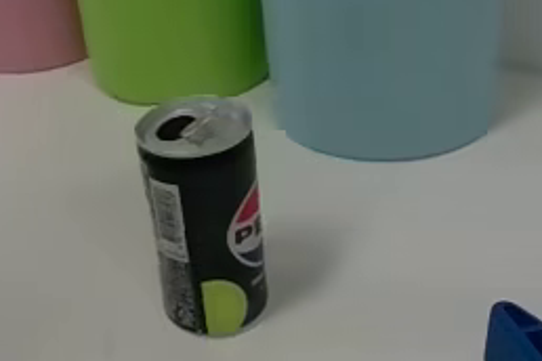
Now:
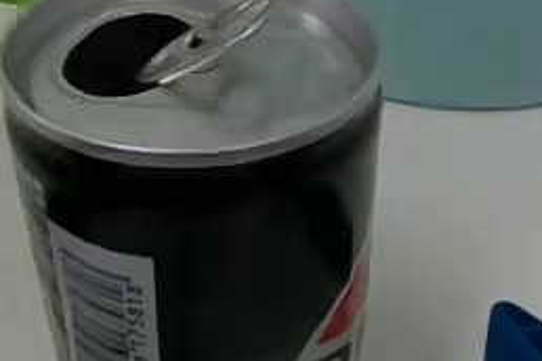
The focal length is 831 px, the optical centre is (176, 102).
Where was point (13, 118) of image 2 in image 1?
[140, 146]
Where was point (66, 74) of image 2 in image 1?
[156, 134]
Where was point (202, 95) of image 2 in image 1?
[197, 140]
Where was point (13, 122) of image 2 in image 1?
[140, 148]
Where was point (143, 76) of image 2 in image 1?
[180, 134]
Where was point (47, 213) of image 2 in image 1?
[149, 174]
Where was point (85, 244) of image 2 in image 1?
[160, 183]
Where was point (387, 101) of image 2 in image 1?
[336, 157]
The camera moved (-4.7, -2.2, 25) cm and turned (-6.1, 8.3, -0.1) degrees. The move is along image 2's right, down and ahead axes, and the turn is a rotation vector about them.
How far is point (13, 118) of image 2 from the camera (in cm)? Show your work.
In image 1: (140, 146)
Lens distortion: small
With the camera's turn undone = (140, 146) rotated by (6.1, -8.3, 0.1) degrees = (18, 57)
Disparity in y = 57 - 118 = -61 px
Pixels from centre = 57 - 102 = -45 px
Depth = (focal length * move down - pixels from centre * move ahead) / disparity = (831 * (-2.2) - (-45) * 25) / (-61) = (-1828.2 - (-1125)) / (-61) = -703.2 / (-61) = 11.5 cm
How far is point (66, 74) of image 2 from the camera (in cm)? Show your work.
In image 1: (156, 134)
Lens distortion: small
With the camera's turn undone = (156, 134) rotated by (6.1, -8.3, 0.1) degrees = (34, 45)
Disparity in x = 34 - 66 = -32 px
Pixels from centre = 34 - 176 = -142 px
Depth = (focal length * move right - pixels from centre * move ahead) / disparity = (831 * (-4.7) - (-142) * 25) / (-32) = (-3905.7 - (-3550)) / (-32) = -355.7 / (-32) = 11.1 cm
